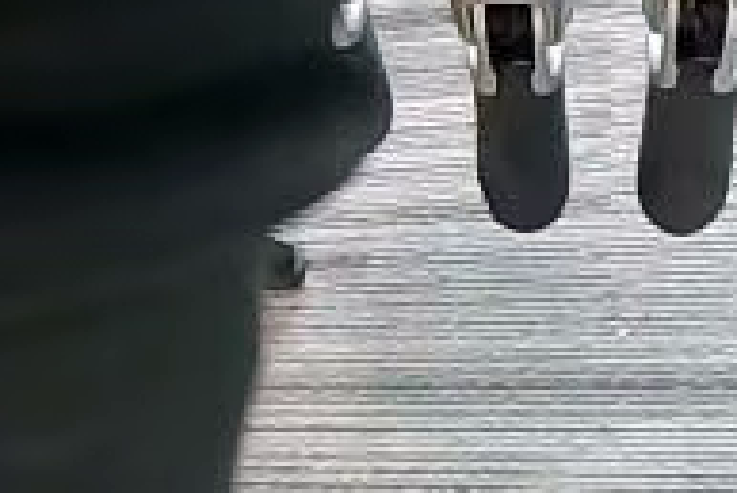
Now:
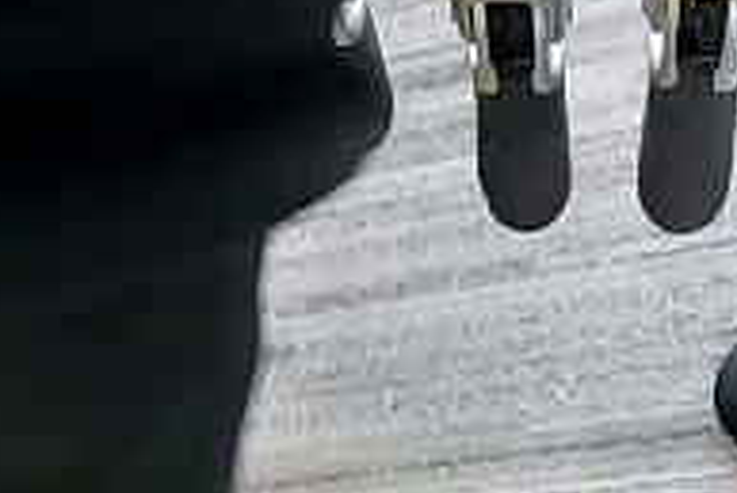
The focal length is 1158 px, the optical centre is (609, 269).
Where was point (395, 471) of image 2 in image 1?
[452, 389]
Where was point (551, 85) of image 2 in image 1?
on the gripper
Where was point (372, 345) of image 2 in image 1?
[441, 266]
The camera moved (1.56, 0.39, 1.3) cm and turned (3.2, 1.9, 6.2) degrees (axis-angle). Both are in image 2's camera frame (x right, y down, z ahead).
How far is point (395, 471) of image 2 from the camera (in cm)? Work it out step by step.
Same point in image 1: (452, 389)
Lens distortion: small
Without the rotation = (452, 389) rotated by (-3.2, -1.9, -6.2) degrees = (429, 474)
Shift in x = 429 - 395 = 34 px
Pixels from centre = 429 - 609 = -180 px
Depth = (focal length * move right - pixels from centre * move ahead) / shift = (1158 * 1.56 - (-180) * 1.3) / 34 = (1806.48 - (-234)) / 34 = 2040.48 / 34 = 60.0 cm
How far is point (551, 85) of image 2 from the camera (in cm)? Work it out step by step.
Same point in image 1: it moves with the camera, so can't triangulate
Estimated depth: about 15.3 cm
